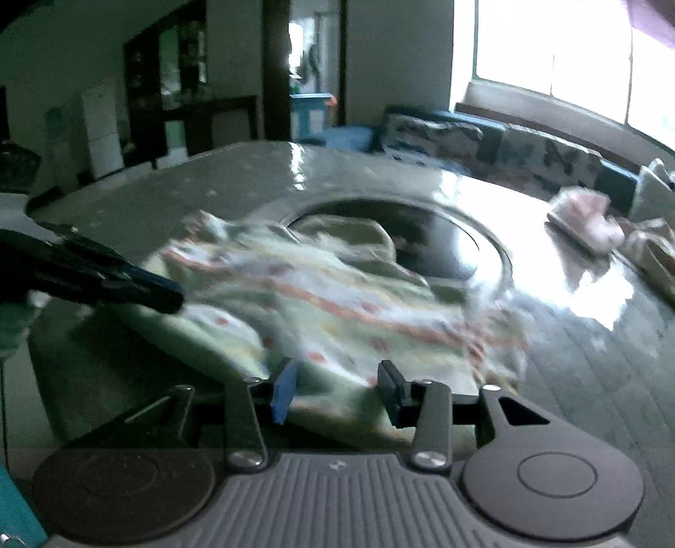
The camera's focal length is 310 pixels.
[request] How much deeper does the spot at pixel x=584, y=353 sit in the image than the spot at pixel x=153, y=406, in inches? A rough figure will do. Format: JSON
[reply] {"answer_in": 5}
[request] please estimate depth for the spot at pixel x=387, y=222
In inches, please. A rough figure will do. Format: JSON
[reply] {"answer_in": 15}
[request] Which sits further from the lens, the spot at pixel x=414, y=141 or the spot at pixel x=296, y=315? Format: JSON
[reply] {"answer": "spot at pixel x=414, y=141"}
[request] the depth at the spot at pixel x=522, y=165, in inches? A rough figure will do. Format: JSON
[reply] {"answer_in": 56}
